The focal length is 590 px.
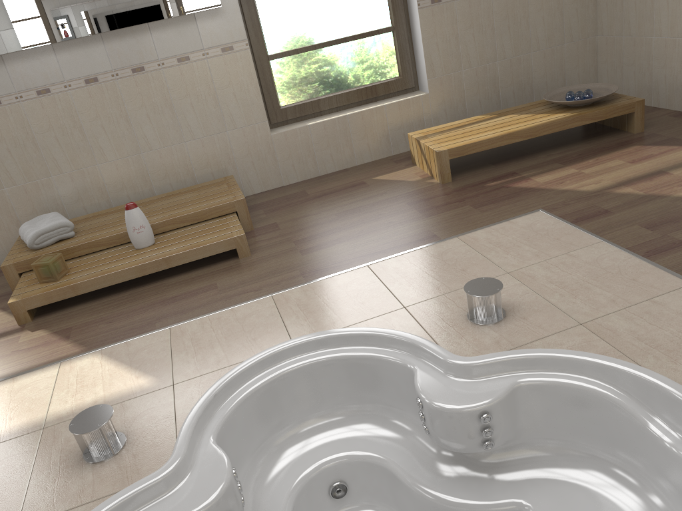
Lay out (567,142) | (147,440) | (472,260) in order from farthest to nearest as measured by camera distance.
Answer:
(567,142)
(472,260)
(147,440)

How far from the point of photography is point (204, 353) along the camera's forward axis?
8.23 ft

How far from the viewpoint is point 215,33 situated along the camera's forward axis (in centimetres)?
396

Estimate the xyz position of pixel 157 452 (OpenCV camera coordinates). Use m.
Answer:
(-0.62, 0.67, 1.99)

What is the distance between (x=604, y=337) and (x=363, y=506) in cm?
116

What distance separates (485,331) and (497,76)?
9.94 ft

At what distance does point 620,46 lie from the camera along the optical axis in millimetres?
4580

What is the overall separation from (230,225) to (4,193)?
1.66 m

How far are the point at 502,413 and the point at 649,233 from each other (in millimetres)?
1273

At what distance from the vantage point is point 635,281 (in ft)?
7.76

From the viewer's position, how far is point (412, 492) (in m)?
2.17

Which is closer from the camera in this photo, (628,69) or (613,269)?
(613,269)

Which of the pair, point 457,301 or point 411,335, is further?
point 457,301

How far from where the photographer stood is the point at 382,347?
2.37m

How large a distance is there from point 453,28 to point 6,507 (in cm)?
404

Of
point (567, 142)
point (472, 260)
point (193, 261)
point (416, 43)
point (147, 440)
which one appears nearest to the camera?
point (147, 440)

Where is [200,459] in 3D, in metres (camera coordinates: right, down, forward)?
(-0.47, 0.69, 1.99)

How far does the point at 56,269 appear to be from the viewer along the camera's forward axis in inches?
127

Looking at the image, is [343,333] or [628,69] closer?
[343,333]

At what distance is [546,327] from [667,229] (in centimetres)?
95

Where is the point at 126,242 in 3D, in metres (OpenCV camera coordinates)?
(-1.29, -0.08, 3.54)

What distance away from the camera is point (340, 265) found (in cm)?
303

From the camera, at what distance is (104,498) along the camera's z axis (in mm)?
1846
